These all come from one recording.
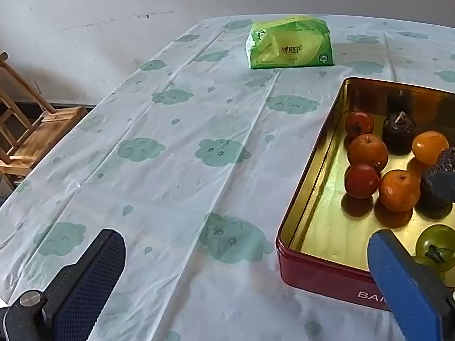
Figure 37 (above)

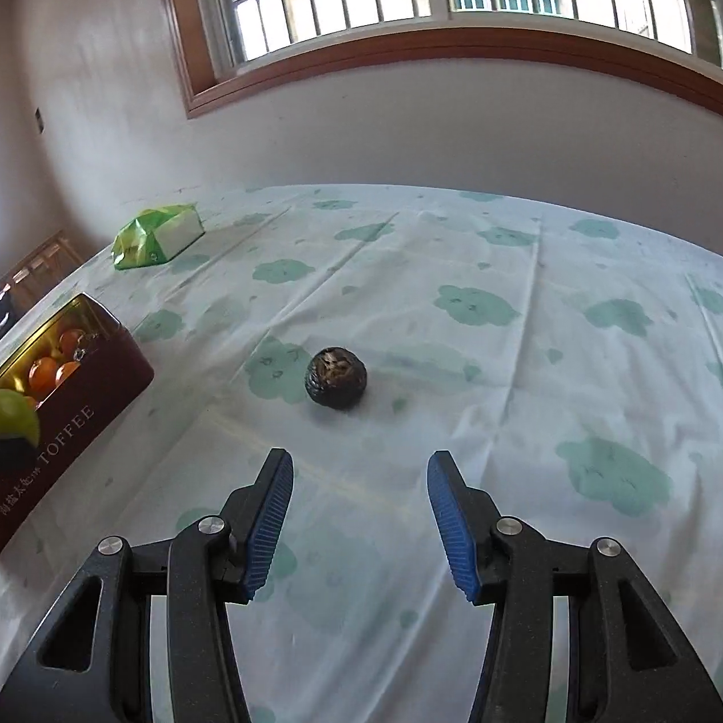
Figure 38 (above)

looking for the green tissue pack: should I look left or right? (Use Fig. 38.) left
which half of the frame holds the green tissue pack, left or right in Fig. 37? right
